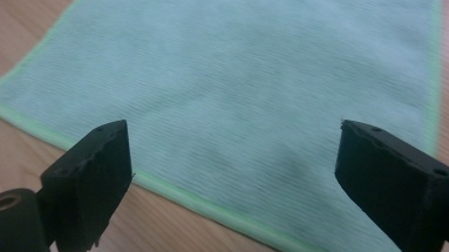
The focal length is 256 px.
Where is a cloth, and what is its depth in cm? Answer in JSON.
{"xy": [244, 77], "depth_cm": 15.6}
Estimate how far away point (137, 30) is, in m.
0.18
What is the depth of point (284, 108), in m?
0.14
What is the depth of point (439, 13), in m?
0.17
